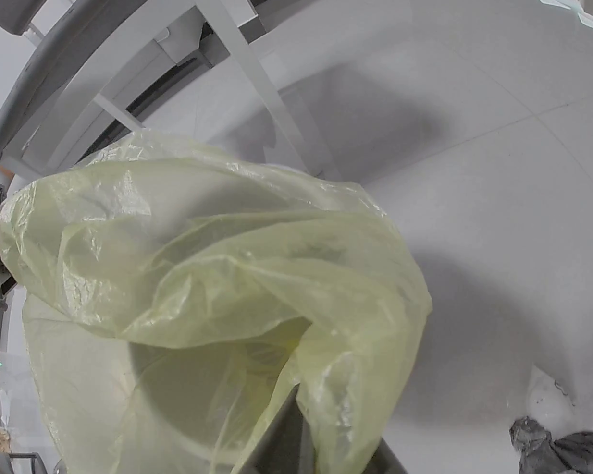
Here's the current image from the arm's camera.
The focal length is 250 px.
| the surface at column 110, row 108 depth estimate | 53 cm |
| the surface at column 194, row 100 depth estimate | 95 cm |
| the surface at column 396, row 29 depth estimate | 62 cm |
| the surface at column 471, row 64 depth estimate | 45 cm |
| the surface at column 443, row 206 depth estimate | 36 cm |
| the surface at column 137, row 102 depth estimate | 124 cm |
| point-to-point distance the surface at column 443, row 206–the surface at column 396, row 29 | 66 cm |
